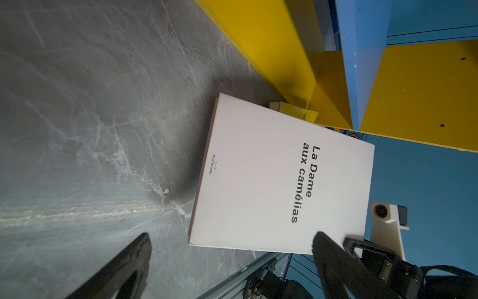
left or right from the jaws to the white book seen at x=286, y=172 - Right
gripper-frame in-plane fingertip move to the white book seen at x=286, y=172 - 7 centimetres to the right, then 4 centimetres down
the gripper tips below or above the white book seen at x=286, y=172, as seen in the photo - Below
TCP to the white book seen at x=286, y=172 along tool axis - 13 centimetres
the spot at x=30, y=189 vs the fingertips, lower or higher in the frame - Higher
